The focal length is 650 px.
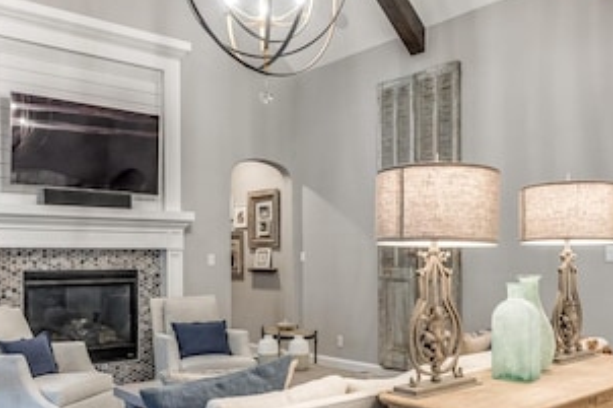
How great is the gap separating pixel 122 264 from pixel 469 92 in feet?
12.0

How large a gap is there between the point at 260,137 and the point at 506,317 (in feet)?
17.5

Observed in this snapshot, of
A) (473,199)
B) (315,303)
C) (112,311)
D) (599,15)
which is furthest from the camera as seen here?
(315,303)

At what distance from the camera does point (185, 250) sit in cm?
674

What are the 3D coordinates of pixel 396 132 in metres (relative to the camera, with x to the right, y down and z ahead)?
(0.91, -0.71, 6.65)

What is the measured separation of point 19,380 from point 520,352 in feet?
10.5

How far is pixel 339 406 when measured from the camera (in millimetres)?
2119

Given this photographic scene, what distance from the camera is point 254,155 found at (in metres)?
7.48

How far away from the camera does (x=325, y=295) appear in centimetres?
742

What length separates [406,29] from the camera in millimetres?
6375

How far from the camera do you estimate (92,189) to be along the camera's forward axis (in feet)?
19.7

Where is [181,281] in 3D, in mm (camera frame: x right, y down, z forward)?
(-1282, 800, 6575)

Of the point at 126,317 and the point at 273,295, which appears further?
the point at 273,295

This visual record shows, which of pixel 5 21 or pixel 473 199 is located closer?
pixel 473 199

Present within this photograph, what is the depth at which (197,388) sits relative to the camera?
2138mm

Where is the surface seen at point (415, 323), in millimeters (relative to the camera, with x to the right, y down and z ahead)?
(391, 436, 2325)

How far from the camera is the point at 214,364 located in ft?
17.2

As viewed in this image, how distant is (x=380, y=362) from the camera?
6.79 metres

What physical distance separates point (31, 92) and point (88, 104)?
0.50 metres

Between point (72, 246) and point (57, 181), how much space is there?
60 cm

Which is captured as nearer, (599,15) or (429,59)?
(599,15)

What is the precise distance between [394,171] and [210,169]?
497 cm

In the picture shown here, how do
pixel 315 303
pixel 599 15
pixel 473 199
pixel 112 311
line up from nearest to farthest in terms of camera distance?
pixel 473 199
pixel 599 15
pixel 112 311
pixel 315 303
